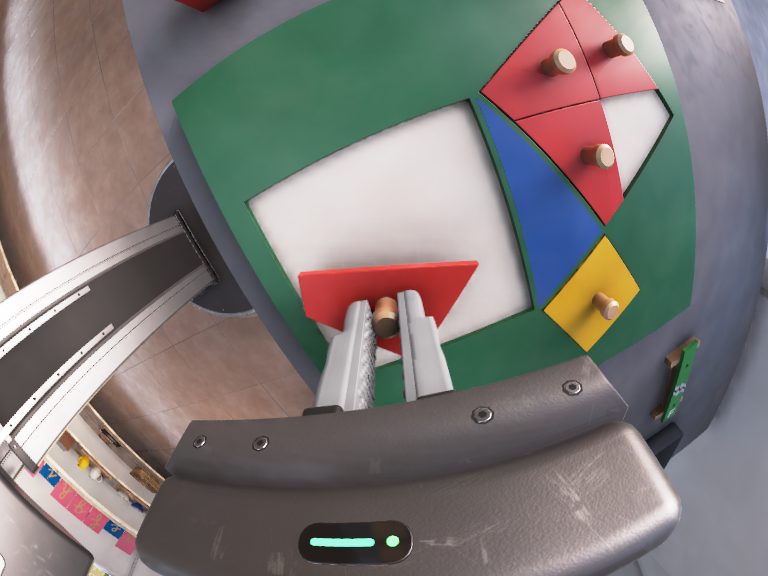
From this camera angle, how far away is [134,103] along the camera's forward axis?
2.274 ft

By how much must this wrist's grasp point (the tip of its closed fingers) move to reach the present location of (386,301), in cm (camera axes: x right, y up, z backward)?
(0.0, 0.6, 0.2)

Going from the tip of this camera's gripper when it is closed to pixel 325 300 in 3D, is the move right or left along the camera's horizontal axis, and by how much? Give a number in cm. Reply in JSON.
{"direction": "left", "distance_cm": 3.2}

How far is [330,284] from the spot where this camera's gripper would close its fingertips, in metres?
0.03

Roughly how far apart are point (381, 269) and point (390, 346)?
47 mm

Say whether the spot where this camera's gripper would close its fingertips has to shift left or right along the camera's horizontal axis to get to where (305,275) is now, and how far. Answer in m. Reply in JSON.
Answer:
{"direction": "left", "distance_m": 0.042}

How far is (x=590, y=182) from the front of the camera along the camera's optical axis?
147 mm

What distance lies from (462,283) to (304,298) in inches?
3.29

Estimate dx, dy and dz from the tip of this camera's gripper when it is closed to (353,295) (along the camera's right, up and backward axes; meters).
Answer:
(-0.017, 0.009, -0.002)

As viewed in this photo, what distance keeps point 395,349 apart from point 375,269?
50mm

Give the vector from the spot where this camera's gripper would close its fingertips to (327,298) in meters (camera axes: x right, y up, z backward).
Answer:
(-0.031, 0.007, -0.003)

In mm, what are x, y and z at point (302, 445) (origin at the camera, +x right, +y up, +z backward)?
(-18, -35, -57)

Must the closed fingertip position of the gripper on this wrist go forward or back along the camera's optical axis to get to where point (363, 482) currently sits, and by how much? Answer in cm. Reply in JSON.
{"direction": "back", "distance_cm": 10.4}

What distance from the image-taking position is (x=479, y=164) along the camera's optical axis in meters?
0.15

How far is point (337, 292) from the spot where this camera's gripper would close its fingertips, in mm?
28

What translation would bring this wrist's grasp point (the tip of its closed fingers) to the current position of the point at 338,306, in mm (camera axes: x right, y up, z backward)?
(-25, 3, -5)

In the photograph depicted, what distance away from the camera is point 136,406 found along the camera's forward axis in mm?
1352

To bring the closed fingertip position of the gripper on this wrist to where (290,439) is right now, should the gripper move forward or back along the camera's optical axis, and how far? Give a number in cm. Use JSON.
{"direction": "back", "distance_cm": 9.3}

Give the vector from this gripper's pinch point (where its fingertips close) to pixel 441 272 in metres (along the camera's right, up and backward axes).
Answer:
(0.028, 0.021, 0.004)

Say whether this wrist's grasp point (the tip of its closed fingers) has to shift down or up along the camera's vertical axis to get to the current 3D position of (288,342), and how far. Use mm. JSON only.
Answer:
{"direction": "down", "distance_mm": 29}
